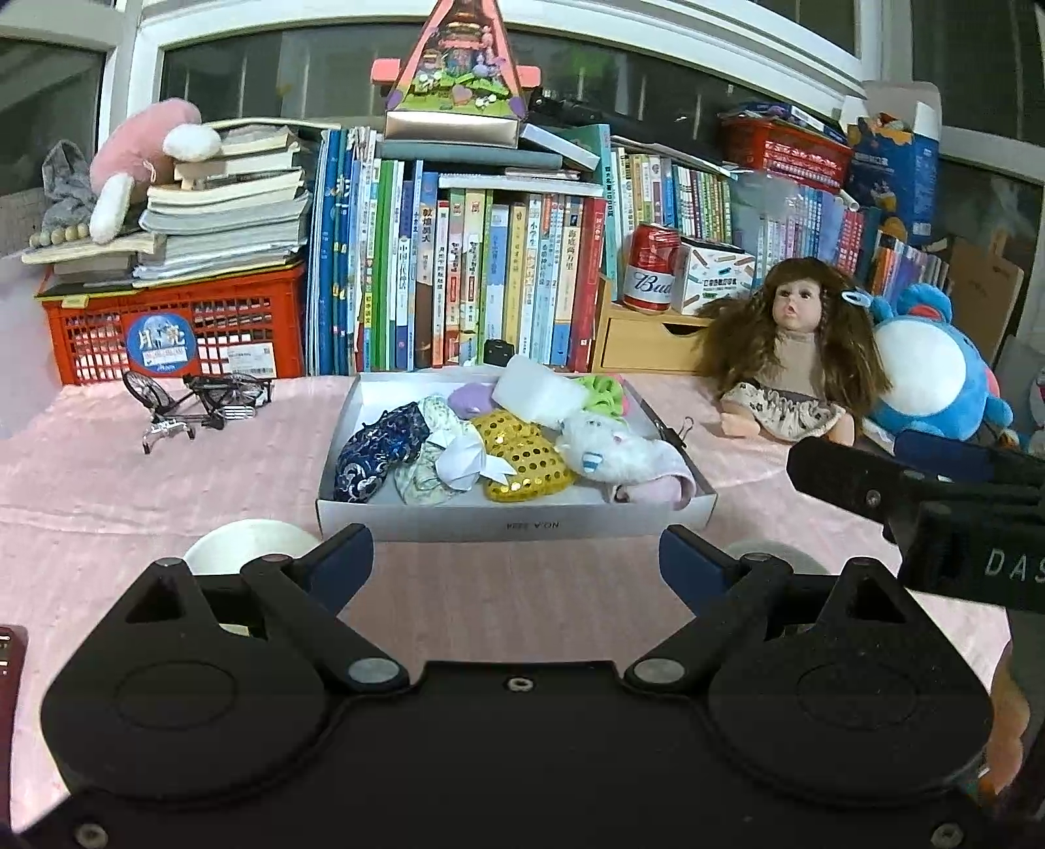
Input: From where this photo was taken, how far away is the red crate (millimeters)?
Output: Roughly 471 millimeters.
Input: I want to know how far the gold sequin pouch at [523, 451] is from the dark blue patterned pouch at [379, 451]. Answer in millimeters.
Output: Roughly 115 millimeters.
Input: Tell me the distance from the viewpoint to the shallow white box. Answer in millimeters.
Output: Roughly 333 millimeters.
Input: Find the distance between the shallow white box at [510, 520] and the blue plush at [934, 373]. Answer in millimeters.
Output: Roughly 512 millimeters.
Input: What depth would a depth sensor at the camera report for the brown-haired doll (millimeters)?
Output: Roughly 524 millimeters.
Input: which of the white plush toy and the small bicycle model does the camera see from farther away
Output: The small bicycle model.
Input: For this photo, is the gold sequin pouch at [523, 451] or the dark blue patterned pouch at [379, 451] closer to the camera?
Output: The dark blue patterned pouch.
